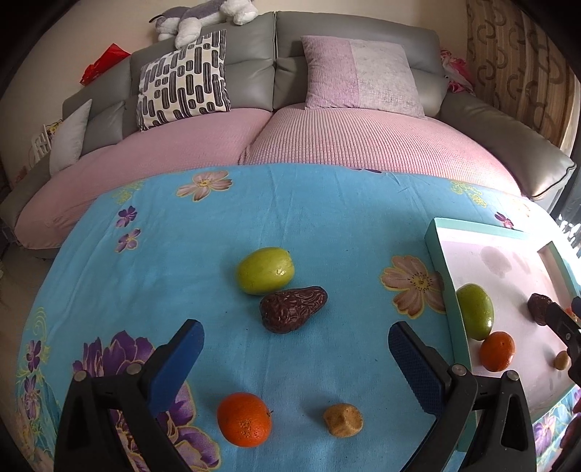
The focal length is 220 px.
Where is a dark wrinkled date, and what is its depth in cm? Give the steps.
Pixel: (292, 309)
Opposite edges: (291, 289), (298, 328)
Size in the image = √((298 - 291)² + (328 - 289)²) = 40 px
True size ≈ 3.0 cm
Distance = focal length × true size / size in the image = 220 × 3.0 / 40 = 16.5 cm
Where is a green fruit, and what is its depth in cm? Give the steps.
Pixel: (264, 271)
Opposite edges: (236, 279), (293, 262)
Size in the image = √((293 - 236)² + (279 - 262)²) = 59 px
True size ≈ 4.9 cm
Distance = focal length × true size / size in the image = 220 × 4.9 / 59 = 18.3 cm
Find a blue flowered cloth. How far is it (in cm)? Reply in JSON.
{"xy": [174, 276], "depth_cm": 20.3}
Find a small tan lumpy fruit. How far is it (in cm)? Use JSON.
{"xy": [343, 419], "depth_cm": 10.8}
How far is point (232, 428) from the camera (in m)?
0.097
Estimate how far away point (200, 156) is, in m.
0.412
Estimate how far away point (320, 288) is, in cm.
17.9
